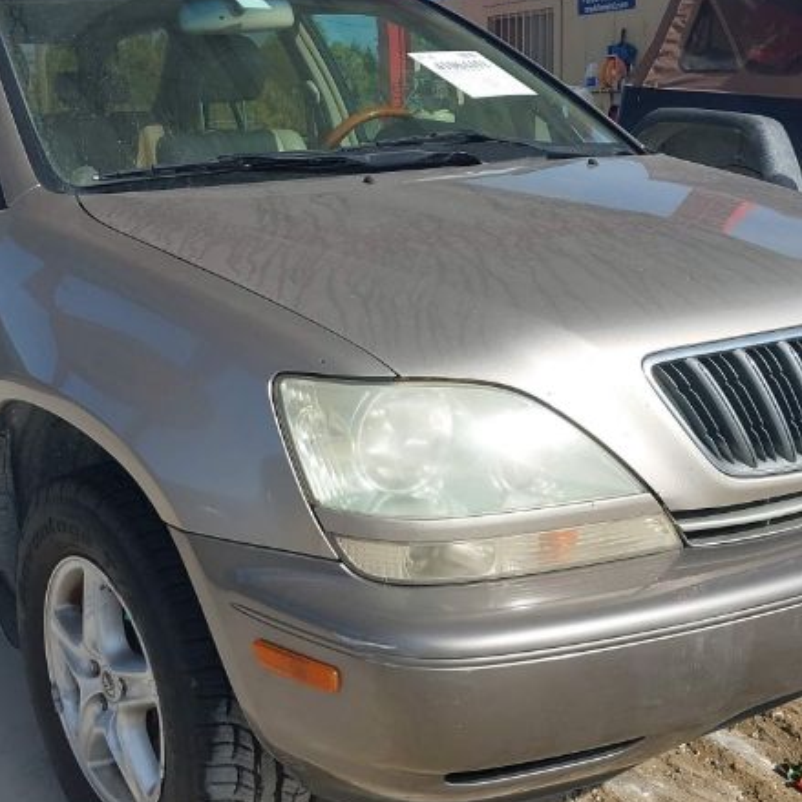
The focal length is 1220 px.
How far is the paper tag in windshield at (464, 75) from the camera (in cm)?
342.6
